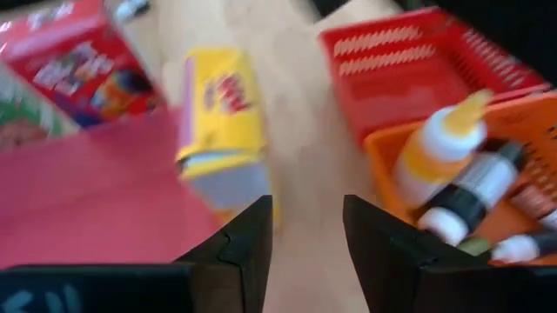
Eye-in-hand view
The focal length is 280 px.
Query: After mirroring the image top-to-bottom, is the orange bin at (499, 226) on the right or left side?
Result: right
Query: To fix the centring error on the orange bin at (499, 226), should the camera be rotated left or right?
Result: right
